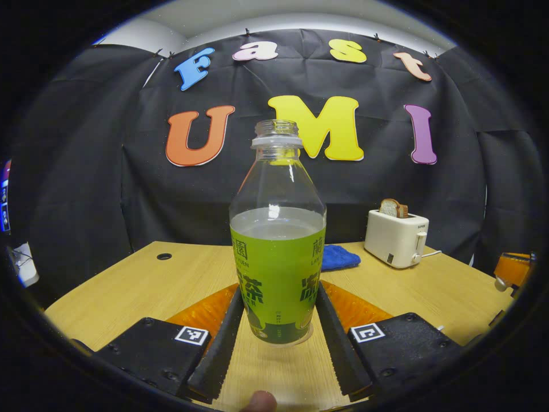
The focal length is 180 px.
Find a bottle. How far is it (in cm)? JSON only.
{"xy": [278, 210], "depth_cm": 9.0}
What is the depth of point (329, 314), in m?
0.089
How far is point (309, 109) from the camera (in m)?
0.532
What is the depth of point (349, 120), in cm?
53.7
